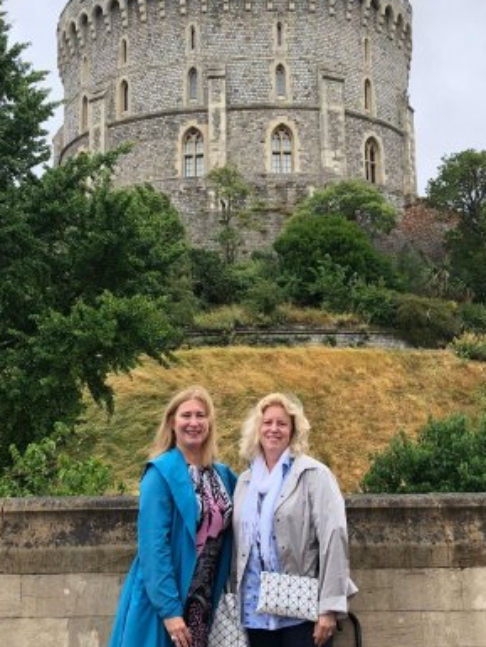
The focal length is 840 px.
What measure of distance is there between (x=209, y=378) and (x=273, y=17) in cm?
3102

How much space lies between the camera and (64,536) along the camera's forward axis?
3.78 metres

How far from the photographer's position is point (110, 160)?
14.0 m

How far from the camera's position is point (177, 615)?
10.4ft

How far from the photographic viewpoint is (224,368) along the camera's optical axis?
86.6 ft

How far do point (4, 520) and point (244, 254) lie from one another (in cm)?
3971

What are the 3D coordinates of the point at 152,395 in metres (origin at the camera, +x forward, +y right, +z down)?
(23.98, -2.60, 2.07)

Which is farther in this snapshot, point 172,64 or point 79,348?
point 172,64

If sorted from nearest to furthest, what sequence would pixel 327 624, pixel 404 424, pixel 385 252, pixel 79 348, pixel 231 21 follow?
pixel 327 624 → pixel 79 348 → pixel 404 424 → pixel 385 252 → pixel 231 21

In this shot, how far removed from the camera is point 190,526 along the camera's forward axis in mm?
3305

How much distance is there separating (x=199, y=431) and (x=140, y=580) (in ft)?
2.11

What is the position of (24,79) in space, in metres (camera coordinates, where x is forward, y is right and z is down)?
(14.21, -3.68, -4.10)

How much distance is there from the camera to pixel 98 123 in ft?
168

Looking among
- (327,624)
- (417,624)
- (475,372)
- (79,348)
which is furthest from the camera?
(475,372)

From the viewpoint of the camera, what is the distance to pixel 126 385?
2465cm

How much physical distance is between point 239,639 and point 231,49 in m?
49.0

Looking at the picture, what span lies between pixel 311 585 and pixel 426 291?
3597 cm

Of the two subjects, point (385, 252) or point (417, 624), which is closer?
point (417, 624)

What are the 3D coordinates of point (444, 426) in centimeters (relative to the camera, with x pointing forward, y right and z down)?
(1380, 330, 168)

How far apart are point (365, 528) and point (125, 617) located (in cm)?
120

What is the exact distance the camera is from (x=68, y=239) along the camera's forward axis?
13773 millimetres

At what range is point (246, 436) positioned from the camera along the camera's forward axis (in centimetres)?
354

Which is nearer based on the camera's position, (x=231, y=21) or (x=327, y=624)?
(x=327, y=624)
